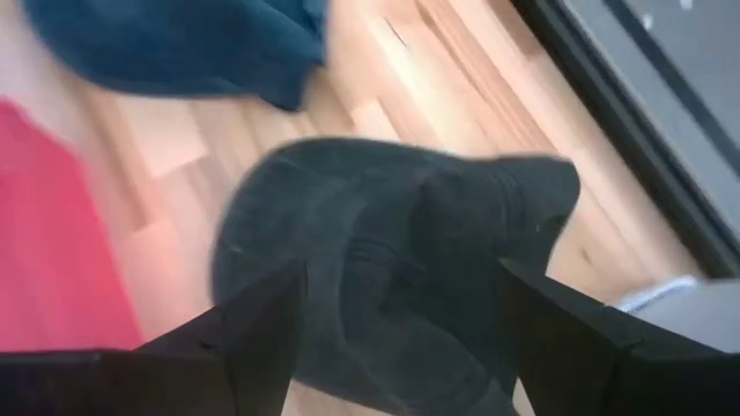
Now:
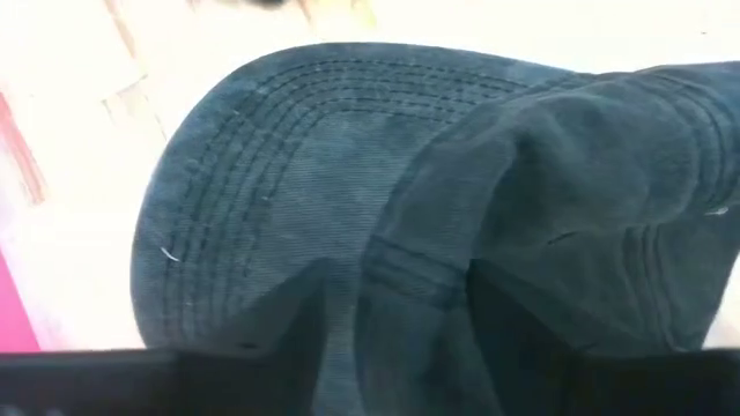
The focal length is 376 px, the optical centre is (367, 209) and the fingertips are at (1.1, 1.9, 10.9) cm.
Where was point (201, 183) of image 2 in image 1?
[256, 210]
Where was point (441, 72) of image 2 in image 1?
[387, 155]
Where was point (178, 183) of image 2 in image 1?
[243, 210]
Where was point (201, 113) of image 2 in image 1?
[257, 175]
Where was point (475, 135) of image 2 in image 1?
[402, 186]
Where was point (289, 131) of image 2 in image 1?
[309, 185]
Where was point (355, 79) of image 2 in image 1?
[345, 157]
